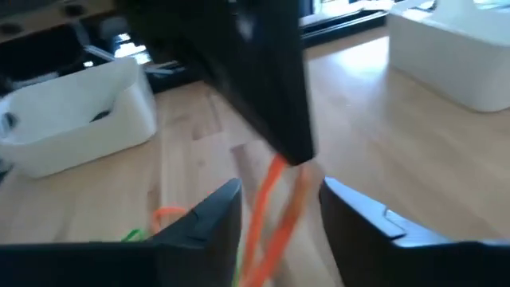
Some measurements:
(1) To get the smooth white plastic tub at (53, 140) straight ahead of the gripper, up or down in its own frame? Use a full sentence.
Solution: To aim directly at the smooth white plastic tub at (53, 140), the end effector must shift, in its own frame, down.
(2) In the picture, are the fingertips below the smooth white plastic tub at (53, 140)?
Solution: Yes.
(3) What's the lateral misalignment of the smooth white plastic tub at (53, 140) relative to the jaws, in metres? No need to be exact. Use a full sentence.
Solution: The sideways correction needed to align the end effector with the smooth white plastic tub at (53, 140) is 0.27 m to the left.
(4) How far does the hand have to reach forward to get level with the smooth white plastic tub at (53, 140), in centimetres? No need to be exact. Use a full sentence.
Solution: Along where the gripper points, the separation between its tips and the smooth white plastic tub at (53, 140) is 20 cm.
